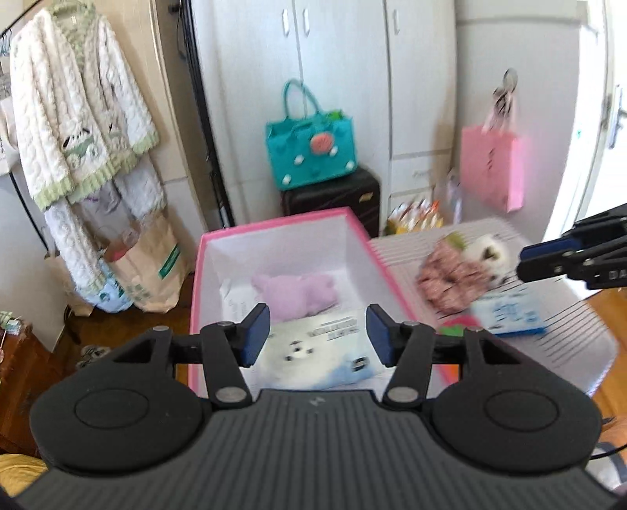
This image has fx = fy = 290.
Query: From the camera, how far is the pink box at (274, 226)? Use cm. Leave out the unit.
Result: 39.2
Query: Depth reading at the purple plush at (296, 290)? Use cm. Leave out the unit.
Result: 38.3
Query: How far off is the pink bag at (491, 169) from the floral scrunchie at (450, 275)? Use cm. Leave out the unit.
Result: 76.5
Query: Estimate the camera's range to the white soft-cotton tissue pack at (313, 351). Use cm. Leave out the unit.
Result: 31.8
